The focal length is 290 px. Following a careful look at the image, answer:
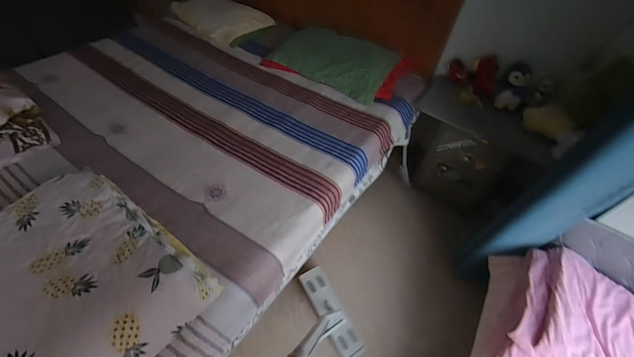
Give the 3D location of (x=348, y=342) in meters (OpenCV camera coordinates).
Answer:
(0.134, 0.703, 1.256)

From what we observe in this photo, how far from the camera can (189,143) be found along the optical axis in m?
1.270

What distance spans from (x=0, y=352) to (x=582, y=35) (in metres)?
2.303

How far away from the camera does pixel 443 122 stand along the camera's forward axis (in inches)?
61.22

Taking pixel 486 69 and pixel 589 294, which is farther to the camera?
pixel 486 69

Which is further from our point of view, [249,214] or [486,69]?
[486,69]

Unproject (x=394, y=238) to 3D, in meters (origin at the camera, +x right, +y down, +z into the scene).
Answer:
(0.467, 0.360, 1.759)

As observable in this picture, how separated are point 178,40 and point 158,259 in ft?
5.065

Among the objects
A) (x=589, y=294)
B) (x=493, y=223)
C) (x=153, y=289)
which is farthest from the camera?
(x=493, y=223)

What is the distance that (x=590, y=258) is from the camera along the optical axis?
3.577ft

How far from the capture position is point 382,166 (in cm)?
151.0

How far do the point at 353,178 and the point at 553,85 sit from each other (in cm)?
109.7

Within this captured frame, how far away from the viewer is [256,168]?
1.183 meters

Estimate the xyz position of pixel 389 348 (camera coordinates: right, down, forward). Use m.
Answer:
(0.329, 0.773, 1.332)

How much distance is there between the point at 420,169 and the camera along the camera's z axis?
179.7cm

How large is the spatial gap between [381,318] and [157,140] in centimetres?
131.2

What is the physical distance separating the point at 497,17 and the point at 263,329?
1.873 meters

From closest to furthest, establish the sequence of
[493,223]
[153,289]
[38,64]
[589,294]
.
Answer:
[153,289], [589,294], [493,223], [38,64]

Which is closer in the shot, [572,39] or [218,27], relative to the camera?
[572,39]

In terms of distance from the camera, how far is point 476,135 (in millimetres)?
1491

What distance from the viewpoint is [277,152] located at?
4.119 feet

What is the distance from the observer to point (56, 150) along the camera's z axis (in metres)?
1.133

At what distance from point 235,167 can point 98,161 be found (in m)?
0.526
